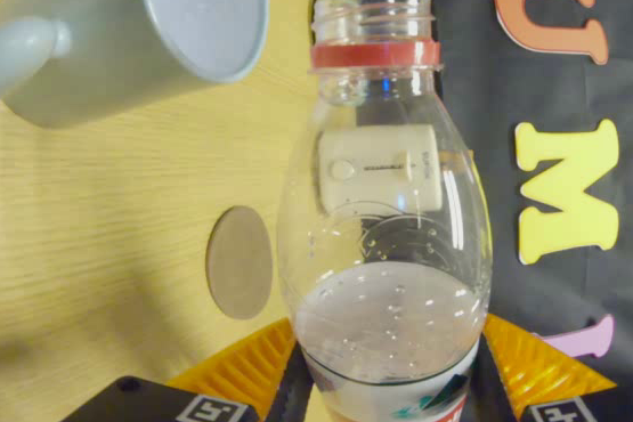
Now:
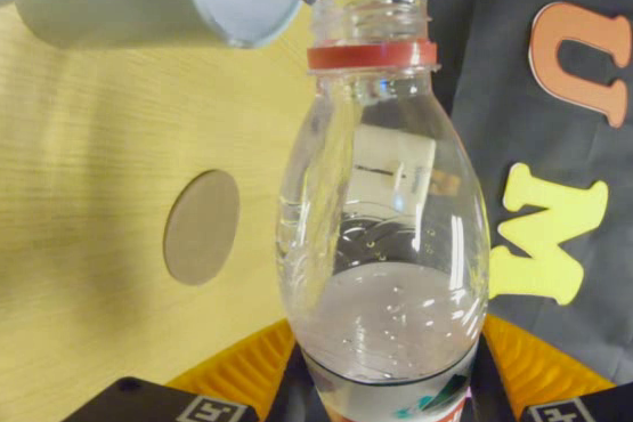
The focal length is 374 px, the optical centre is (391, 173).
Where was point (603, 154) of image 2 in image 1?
[599, 93]
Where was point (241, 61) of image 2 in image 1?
[226, 98]
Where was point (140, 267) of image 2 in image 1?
[197, 313]
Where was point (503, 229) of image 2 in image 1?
[526, 191]
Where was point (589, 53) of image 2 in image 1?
[554, 1]
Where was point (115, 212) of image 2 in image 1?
[156, 267]
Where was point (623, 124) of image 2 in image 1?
[608, 60]
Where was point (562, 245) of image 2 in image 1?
[588, 191]
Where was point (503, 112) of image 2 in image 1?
[492, 78]
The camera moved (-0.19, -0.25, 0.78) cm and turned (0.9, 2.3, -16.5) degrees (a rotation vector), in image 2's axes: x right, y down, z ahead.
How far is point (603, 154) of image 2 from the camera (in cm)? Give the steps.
Match in image 1: (599, 93)
Lens distortion: too large to triangulate
Depth: about 84.2 cm
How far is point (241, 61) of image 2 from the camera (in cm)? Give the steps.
Match in image 1: (226, 98)
Lens distortion: too large to triangulate
Depth: about 33.6 cm
